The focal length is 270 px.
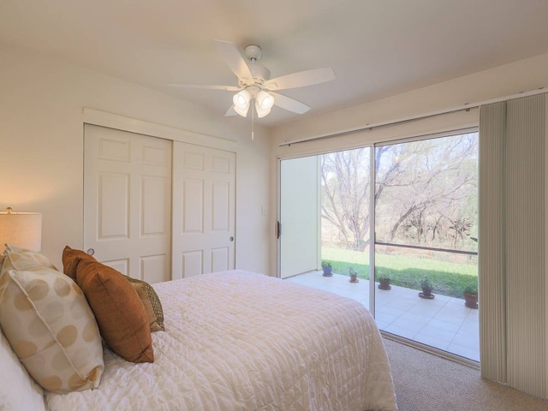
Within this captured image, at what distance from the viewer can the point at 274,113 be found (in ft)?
11.3

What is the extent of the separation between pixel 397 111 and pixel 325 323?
234 centimetres

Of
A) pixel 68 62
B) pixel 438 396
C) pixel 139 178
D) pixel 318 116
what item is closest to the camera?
pixel 438 396

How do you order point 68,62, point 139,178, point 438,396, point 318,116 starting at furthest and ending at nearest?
point 318,116
point 139,178
point 68,62
point 438,396

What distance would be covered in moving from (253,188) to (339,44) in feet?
7.44

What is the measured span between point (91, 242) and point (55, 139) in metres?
0.93

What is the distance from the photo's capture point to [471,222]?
2.45 m

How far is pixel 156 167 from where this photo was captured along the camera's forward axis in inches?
113

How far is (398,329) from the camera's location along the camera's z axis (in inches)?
113

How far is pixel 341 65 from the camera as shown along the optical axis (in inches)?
88.3

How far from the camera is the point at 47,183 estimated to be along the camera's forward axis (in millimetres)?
2188

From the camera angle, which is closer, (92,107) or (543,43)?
(543,43)

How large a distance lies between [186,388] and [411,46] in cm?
246

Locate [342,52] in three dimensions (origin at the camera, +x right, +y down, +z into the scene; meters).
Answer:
(0.53, -1.17, 2.06)

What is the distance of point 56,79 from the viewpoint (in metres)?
2.22

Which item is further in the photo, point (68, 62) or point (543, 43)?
point (68, 62)

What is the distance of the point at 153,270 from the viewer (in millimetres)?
2857

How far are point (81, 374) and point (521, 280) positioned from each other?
8.95ft

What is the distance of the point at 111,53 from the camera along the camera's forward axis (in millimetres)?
2111

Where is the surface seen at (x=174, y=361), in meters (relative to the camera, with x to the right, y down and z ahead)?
(-0.40, 0.63, 1.07)

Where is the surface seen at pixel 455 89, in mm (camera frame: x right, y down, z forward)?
(1648, -1051, 2426)

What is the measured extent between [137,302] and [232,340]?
1.49ft
